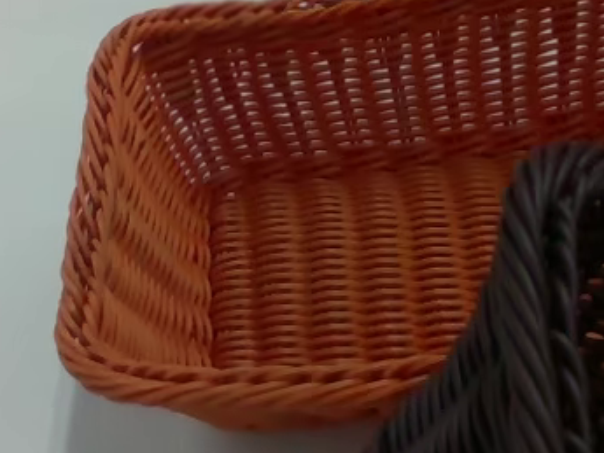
Q1. distance camera the spot at pixel (81, 424)
A1. 44.7 centimetres.

Q2. Can you estimate how far the spot at pixel (79, 14) is from the spot at pixel (51, 413)?
A2. 27.2 centimetres.

Q3. What's the depth of the spot at pixel (389, 18) in this frame?
A3. 46.5 centimetres.

Q4. The spot at pixel (165, 60) is how far from the camera?
A4. 47.4 centimetres.

Q5. I want the one farther from the camera, the spot at pixel (520, 137) or the spot at pixel (79, 14).
A5. The spot at pixel (79, 14).

Q6. Checking: how far is the spot at pixel (51, 413) from my camera right now?
A6. 45.3 centimetres.

Q7. Kindly provide the distance between the spot at pixel (165, 60) and the spot at pixel (389, 18).
A7. 10.0 centimetres.

Q8. What distance is the spot at pixel (240, 256) from the camera at?
A8. 47.8 centimetres.

